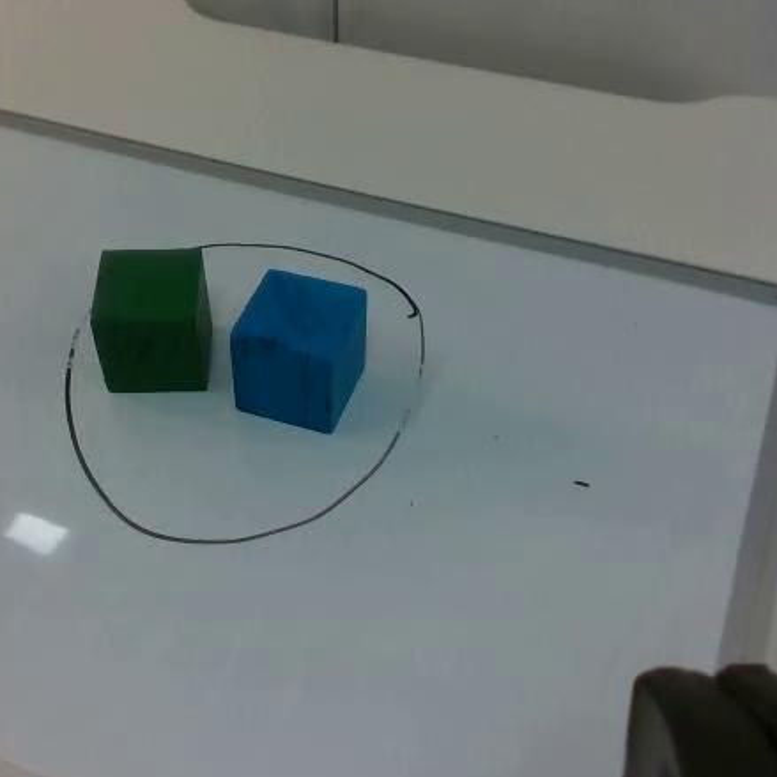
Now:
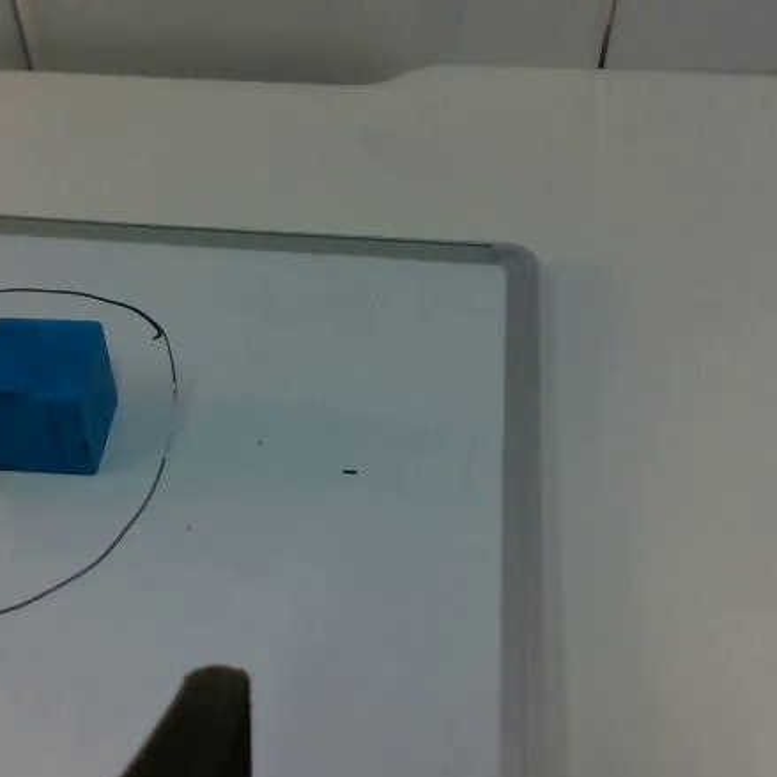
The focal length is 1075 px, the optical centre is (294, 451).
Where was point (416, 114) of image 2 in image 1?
[719, 139]
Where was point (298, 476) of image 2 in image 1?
[527, 477]
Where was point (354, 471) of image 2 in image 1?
[586, 484]
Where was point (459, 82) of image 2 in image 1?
[771, 114]
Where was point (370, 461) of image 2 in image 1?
[605, 477]
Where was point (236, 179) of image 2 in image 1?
[519, 176]
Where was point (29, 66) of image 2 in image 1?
[335, 38]
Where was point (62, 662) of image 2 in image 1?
[270, 601]
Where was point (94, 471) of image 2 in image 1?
[330, 431]
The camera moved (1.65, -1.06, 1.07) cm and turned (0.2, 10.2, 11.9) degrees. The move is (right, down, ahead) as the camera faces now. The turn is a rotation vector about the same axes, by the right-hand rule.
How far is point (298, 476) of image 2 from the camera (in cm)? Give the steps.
Match in image 1: (527, 477)
Lens distortion: small
Corrected for the turn = (527, 477) rotated by (-0.2, -10.2, -11.9) degrees = (334, 452)
Parallax in x = 334 - 298 = 36 px
Pixels from centre = 334 - 294 = 40 px
Depth = (focal length * move right - pixels from centre * move ahead) / parallax = (1075 * 1.65 - 40 * 1.07) / 36 = (1773.75 - 42.8) / 36 = 1730.95 / 36 = 48.1 cm
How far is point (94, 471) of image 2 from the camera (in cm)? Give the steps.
Match in image 1: (330, 431)
Lens distortion: small
Corrected for the turn = (330, 431) rotated by (-0.2, -10.2, -11.9) degrees = (134, 447)
Parallax in x = 134 - 94 = 40 px
Pixels from centre = 134 - 294 = -160 px
Depth = (focal length * move right - pixels from centre * move ahead) / parallax = (1075 * 1.65 - (-160) * 1.07) / 40 = (1773.75 - (-171.2)) / 40 = 1944.95 / 40 = 48.6 cm
